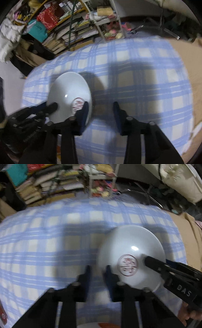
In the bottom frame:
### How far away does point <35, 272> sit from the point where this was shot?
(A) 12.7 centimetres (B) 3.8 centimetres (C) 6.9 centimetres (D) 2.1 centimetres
(A)

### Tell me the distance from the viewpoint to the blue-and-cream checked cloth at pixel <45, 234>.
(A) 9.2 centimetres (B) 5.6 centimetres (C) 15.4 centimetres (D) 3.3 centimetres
(C)

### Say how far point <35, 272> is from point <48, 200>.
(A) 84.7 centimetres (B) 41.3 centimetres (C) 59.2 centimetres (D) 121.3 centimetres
(A)

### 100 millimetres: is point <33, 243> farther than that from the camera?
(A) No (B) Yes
(B)

